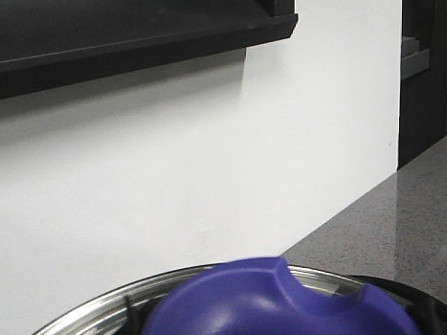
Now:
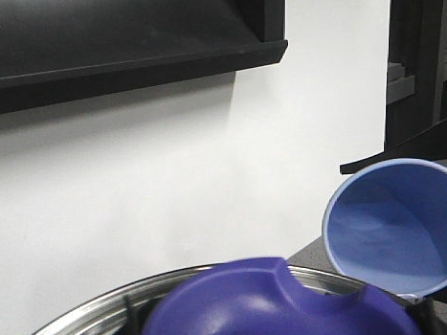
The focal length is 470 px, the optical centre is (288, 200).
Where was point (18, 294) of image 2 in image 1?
[36, 279]
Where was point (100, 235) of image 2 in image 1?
[115, 219]
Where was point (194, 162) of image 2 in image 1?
[207, 143]
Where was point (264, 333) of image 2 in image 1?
moved
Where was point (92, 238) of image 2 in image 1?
[107, 222]
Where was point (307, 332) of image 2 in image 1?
moved
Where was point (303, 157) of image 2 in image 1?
[317, 135]
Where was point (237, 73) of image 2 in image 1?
[248, 50]
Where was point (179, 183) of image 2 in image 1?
[192, 165]
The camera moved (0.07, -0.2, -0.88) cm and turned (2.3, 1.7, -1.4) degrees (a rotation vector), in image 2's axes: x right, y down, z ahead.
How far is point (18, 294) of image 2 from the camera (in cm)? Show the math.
Same point in image 1: (36, 279)
Lens distortion: small
With the camera's turn undone = (36, 279) rotated by (-2.3, -1.7, 1.4) degrees = (14, 294)
Parallax in x = 14 - 18 = -4 px, too small to triangulate
Estimated depth: about 40.5 cm
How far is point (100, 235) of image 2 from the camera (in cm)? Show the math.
Same point in image 1: (115, 219)
Lens distortion: small
With the camera's turn undone = (115, 219) rotated by (-2.3, -1.7, 1.4) degrees = (98, 234)
Parallax in x = 98 - 100 = -2 px, too small to triangulate
Estimated depth: about 45.5 cm
